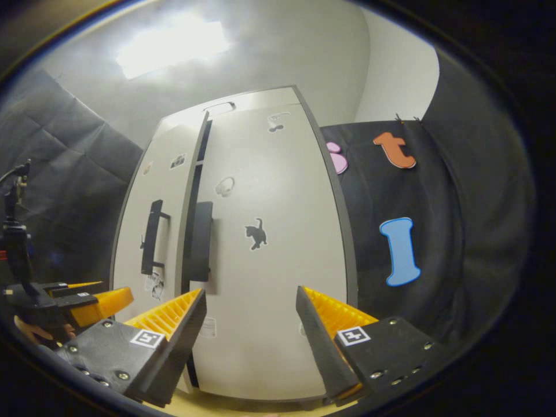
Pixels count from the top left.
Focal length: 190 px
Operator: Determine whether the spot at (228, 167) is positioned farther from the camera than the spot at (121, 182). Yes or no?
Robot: No
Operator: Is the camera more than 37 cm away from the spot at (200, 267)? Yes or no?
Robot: No
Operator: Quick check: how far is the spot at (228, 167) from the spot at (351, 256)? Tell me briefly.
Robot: approx 28.7 cm
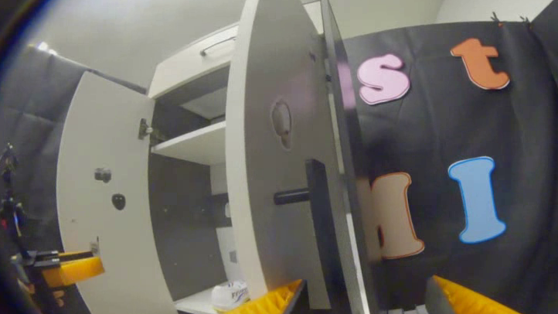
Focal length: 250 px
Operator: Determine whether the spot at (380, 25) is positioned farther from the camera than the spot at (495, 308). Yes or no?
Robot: Yes
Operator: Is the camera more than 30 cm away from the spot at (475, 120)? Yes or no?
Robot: Yes
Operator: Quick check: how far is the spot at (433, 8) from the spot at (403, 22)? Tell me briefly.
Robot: approx 34.2 cm
